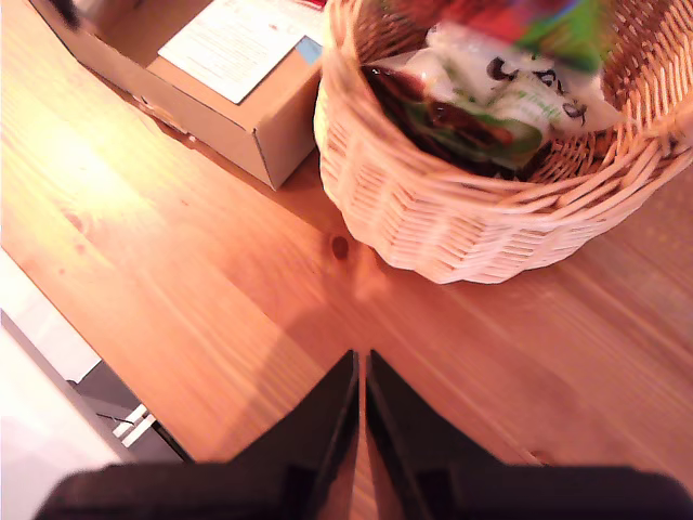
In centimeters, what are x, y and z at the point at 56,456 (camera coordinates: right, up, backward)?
(-16.8, -11.0, -27.9)

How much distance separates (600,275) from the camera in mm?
314

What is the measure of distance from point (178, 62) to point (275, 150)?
0.436ft

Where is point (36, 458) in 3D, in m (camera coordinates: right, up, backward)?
(-0.180, -0.111, -0.279)

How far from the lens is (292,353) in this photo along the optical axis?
30.1cm

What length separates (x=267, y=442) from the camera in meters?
0.08

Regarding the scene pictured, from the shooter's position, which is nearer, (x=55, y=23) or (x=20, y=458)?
(x=20, y=458)

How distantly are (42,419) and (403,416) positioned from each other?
277 mm

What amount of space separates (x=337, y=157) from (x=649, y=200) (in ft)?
0.74

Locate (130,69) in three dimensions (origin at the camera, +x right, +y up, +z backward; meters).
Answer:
(-0.141, 0.122, -0.310)

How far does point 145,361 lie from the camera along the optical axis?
301 mm

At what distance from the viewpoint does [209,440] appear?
28.5 cm

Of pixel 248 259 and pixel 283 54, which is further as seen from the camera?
pixel 283 54

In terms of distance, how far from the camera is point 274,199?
1.100 feet

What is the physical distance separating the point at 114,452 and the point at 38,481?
0.04 meters

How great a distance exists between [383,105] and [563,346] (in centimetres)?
18.0

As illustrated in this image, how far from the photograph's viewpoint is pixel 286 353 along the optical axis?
11.85 inches

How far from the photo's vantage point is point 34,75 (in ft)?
1.22

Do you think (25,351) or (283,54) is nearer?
(25,351)

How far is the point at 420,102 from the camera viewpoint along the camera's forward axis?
0.24 metres

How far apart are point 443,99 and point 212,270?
0.18m
